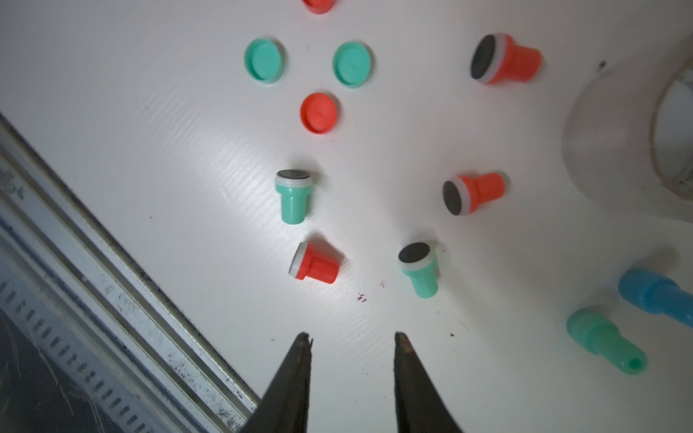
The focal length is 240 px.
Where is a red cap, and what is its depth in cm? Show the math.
Position in the image: (318, 107)
Opposite edges: (300, 113), (337, 113)
Size in the image = 337 - 300 = 37 px
True size ~ 2.8 cm
Distance from the camera = focal length * true size / size in the image = 240 * 2.8 / 37 = 18.2 cm
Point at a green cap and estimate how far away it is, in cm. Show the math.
Position in the image: (263, 59)
Opposite edges: (246, 51), (283, 69)
Size in the image = sqrt((283 - 246)**2 + (69 - 51)**2) = 41 px
True size ~ 3.0 cm
Distance from the camera = focal length * true size / size in the image = 240 * 3.0 / 41 = 17.6 cm
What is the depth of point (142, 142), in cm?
19.4
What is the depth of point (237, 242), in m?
0.202
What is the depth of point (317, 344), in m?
0.211
